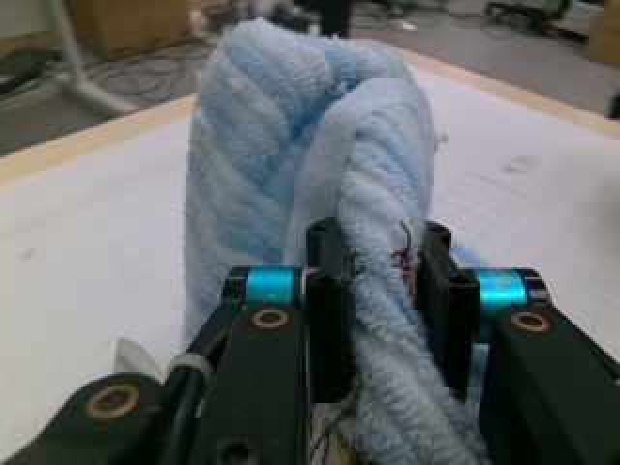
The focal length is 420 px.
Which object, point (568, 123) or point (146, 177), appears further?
point (568, 123)

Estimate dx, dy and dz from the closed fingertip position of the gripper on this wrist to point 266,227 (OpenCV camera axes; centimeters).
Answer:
(-3.2, -0.8, 3.6)

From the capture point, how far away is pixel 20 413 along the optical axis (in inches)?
8.29

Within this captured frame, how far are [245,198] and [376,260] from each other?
71mm

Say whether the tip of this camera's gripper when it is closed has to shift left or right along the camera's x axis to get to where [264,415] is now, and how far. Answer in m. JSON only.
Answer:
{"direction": "left", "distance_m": 0.022}

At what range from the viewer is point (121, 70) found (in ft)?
6.595

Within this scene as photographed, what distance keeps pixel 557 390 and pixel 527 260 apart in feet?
0.937

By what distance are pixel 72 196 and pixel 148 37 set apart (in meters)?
2.180

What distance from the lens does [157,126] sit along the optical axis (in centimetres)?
42.5

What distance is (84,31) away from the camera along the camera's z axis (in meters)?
2.096

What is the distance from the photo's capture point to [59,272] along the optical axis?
0.912 ft

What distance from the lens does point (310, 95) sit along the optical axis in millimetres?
138

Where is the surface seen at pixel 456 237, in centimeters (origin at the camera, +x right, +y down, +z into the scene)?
(11.5, 0.4, 32.2)

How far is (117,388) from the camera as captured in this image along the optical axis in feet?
0.188

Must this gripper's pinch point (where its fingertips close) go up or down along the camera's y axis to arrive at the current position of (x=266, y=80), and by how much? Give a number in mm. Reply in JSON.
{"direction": "up", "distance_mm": 54}

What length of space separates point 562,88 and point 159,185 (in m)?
2.525

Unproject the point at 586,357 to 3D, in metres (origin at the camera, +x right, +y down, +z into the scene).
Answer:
(0.041, 0.018, 0.059)

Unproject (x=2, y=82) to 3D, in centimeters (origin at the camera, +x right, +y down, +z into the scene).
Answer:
(-125.0, -61.3, 176.4)

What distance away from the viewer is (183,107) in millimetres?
471

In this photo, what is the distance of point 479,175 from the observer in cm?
39.1

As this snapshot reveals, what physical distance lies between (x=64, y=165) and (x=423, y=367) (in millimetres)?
377

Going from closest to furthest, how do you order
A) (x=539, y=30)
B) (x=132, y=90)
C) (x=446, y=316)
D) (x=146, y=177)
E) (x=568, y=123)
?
(x=446, y=316) < (x=146, y=177) < (x=568, y=123) < (x=132, y=90) < (x=539, y=30)

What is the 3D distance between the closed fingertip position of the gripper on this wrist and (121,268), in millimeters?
222

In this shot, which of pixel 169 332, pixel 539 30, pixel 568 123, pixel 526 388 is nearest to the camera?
pixel 526 388

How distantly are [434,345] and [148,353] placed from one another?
19.6 centimetres

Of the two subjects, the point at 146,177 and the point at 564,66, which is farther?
the point at 564,66

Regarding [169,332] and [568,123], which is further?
[568,123]
